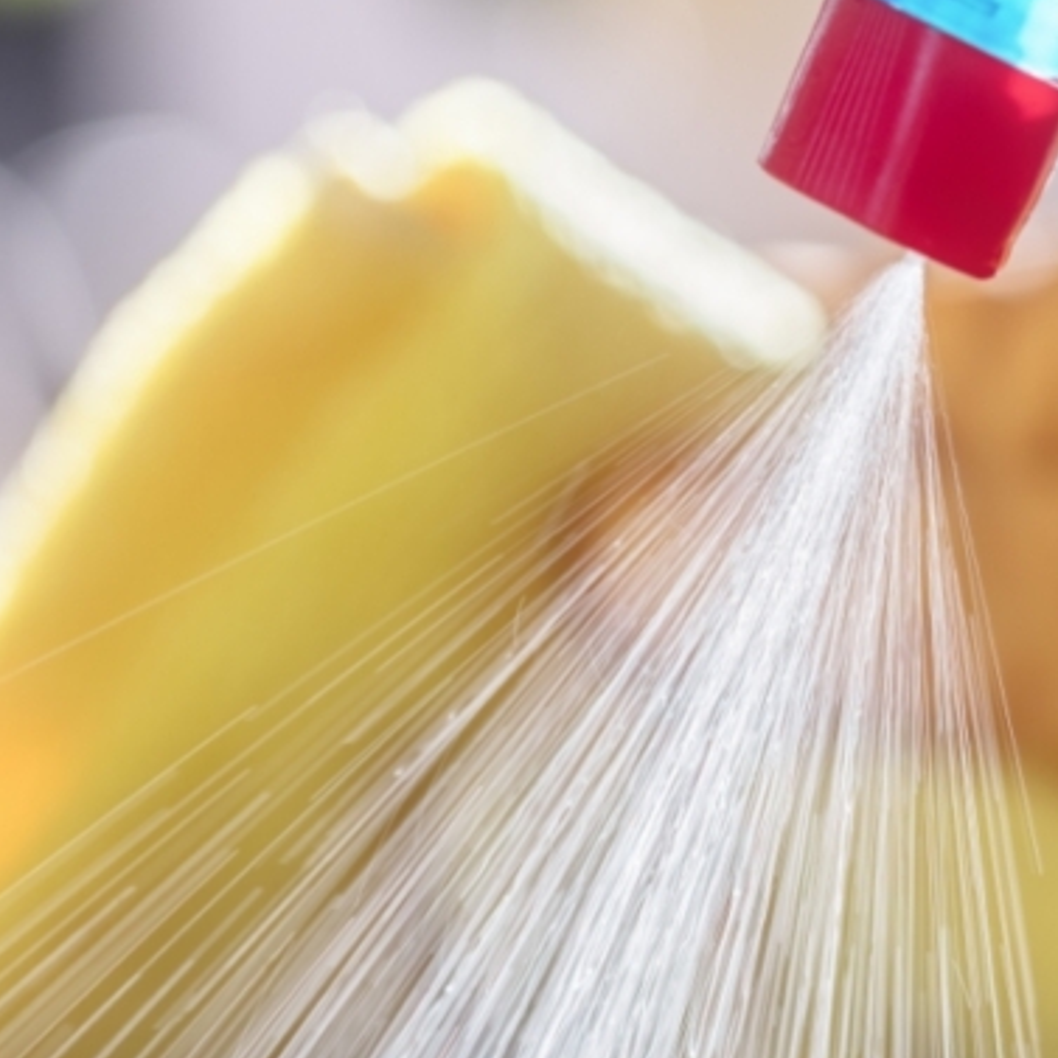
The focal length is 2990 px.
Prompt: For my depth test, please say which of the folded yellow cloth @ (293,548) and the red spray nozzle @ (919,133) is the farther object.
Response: Probably the folded yellow cloth.

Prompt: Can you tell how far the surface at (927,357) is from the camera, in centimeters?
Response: About 30.8 centimeters from the camera.

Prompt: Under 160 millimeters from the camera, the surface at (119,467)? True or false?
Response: False

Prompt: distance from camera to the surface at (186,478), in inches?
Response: Roughly 11.5 inches.

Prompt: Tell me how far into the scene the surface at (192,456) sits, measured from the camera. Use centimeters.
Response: Somewhere near 29.3 centimeters.

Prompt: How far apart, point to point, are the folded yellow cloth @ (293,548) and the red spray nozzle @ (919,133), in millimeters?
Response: Around 89 millimeters.

